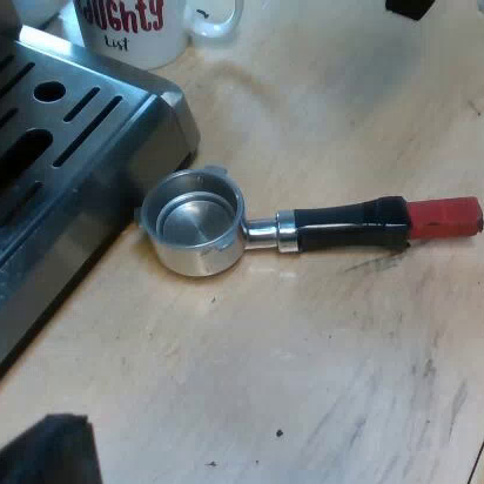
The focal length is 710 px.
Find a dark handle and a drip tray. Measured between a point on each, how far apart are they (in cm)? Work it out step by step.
Dark handle: at (380, 222), depth ≈ 43.1 cm
Drip tray: at (55, 135), depth ≈ 41.4 cm
Gap in the image plane ≈ 19.5 cm
Depth gap = 43.1 - 41.4 = 1.7 cm
Distance = √(gap in the image plane² + depth gap²) = √(19.5² + 1.7²) = 19.6 cm
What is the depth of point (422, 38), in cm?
58.0
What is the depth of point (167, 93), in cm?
44.4
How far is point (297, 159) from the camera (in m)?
0.496
